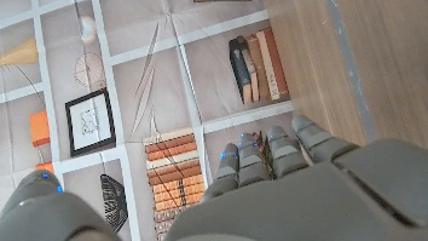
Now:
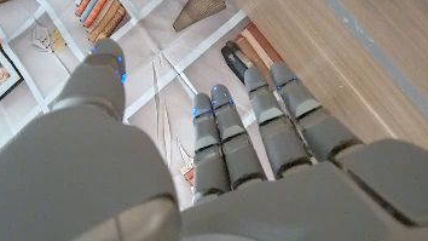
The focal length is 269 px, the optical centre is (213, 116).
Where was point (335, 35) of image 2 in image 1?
[337, 83]
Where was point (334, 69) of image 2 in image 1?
[325, 116]
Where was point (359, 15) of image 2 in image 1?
[365, 75]
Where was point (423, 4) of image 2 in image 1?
out of view
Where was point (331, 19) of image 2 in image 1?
[339, 66]
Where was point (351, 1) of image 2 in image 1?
[362, 57]
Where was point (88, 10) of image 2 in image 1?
out of view
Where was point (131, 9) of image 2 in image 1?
out of view
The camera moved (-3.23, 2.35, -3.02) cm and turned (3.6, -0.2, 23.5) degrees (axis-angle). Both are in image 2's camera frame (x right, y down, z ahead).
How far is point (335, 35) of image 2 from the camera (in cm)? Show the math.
In image 1: (337, 83)
Lens distortion: small, but non-square pixels can throw off triangulation
Depth by eye: about 31.9 cm
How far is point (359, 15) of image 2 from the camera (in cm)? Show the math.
In image 1: (365, 75)
Lens distortion: small, but non-square pixels can throw off triangulation
Depth by eye: about 25.9 cm
